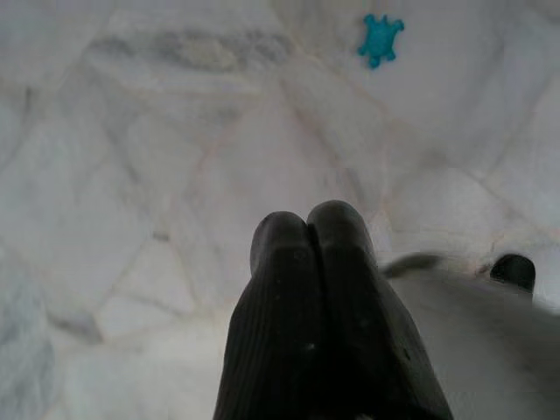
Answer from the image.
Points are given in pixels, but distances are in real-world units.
- dist the point at <165, 111> to the point at <237, 94>? Round it.
- 14 centimetres
- Distance, the point at <297, 164> to the point at <235, 225>? Round it.
- 16 centimetres
- What is the Euclidean distance between the point at <199, 133> and the point at <393, 50>? Round it.
- 37 centimetres
- What depth would a depth sensor at the camera report for the point at <235, 225>? Round it.
- 64 centimetres
- Along the viewing direction, how far away is the point at <297, 164>? Round it.
- 63 centimetres
- I'd like the distance from the camera to the point at <199, 133>. Round it.
- 65 centimetres
- Tell me how far into the scene the point at <165, 111> sits, measured from the camera. Round it.
- 65 centimetres
